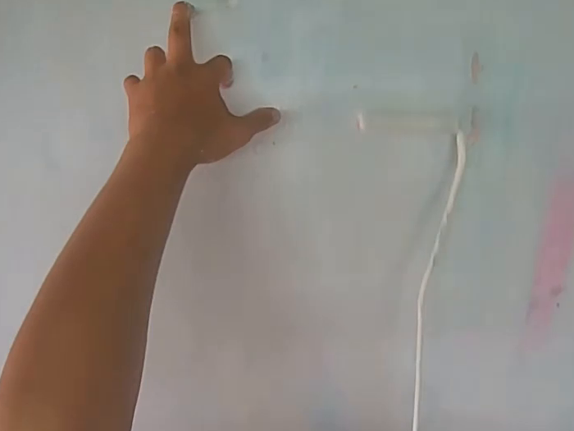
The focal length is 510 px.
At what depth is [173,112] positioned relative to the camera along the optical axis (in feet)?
1.26

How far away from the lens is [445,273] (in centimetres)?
63.5

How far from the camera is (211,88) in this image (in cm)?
43.5

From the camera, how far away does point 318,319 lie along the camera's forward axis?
0.66m

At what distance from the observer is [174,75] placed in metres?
0.42

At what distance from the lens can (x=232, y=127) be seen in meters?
0.42

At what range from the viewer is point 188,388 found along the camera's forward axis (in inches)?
27.48

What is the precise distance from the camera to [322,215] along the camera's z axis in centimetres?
59.5

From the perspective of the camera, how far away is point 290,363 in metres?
0.69
